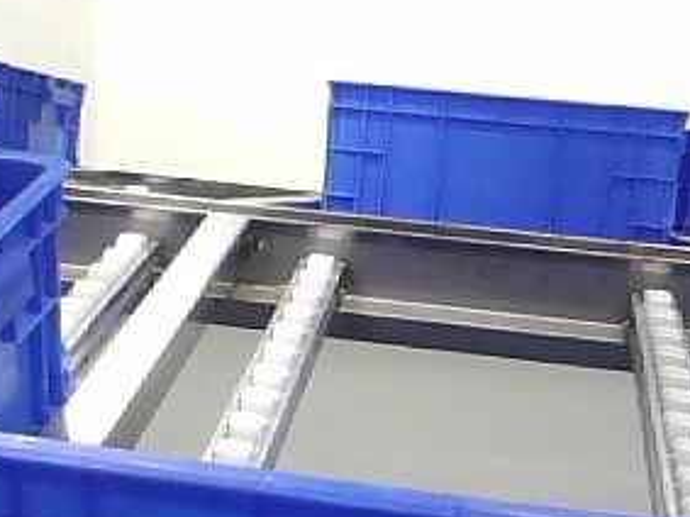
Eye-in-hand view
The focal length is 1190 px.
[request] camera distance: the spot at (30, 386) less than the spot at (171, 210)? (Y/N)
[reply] Y
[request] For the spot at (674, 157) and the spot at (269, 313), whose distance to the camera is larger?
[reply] The spot at (674, 157)
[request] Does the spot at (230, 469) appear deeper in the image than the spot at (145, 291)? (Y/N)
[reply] N
